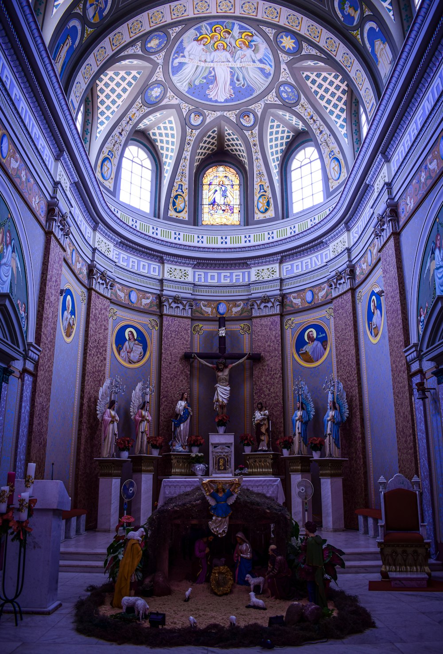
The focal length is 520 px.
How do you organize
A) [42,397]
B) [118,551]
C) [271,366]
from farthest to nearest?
1. [271,366]
2. [42,397]
3. [118,551]

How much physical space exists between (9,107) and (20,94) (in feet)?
2.43

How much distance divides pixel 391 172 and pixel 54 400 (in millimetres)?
9883

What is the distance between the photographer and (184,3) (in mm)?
14977

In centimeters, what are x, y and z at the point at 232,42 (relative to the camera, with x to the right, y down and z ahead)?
(36, -912, 1670)

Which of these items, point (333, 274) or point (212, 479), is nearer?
point (212, 479)

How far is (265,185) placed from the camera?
66.9ft

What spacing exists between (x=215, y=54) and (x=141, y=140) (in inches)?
167

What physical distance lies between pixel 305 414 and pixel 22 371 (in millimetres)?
8882

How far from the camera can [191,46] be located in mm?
16734

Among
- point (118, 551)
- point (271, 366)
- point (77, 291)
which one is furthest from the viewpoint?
point (271, 366)

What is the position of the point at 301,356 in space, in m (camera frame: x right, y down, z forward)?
(2.74, 1.01, 17.80)

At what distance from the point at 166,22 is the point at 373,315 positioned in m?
10.4

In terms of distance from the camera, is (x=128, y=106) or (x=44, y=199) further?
(x=128, y=106)

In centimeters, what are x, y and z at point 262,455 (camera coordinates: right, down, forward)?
(128, 401, 1631)

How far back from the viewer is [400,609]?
21.2 ft

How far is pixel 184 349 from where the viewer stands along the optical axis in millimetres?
18453

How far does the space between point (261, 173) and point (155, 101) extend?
480 centimetres

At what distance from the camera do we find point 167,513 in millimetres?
7613

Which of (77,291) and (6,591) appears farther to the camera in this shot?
(77,291)

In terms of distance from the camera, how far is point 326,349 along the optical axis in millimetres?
17031

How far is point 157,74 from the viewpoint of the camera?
679 inches

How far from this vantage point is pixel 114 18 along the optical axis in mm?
13961
